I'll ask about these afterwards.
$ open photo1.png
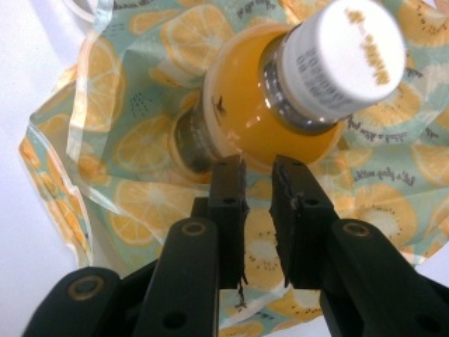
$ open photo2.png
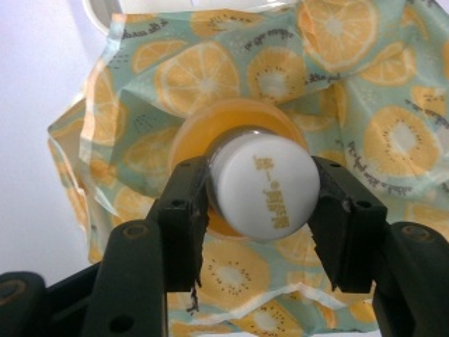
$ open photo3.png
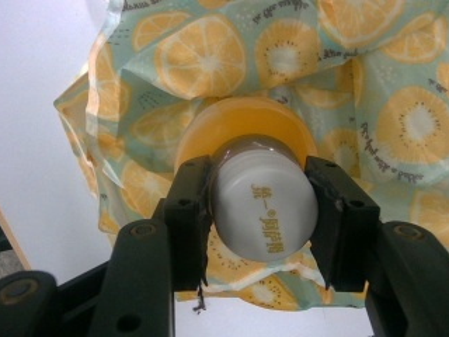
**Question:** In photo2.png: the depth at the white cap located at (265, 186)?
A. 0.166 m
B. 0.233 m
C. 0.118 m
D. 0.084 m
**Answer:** D.

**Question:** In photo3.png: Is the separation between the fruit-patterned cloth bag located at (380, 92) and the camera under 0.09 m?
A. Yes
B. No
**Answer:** B.

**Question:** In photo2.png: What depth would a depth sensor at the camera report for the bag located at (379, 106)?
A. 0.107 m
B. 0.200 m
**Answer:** B.

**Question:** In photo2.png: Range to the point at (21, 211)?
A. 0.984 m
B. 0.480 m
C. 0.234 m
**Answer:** C.

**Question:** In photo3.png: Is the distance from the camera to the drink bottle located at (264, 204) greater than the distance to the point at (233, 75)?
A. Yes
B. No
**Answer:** B.

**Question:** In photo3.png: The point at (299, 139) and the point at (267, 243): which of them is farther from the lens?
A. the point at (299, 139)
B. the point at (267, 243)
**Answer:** A.

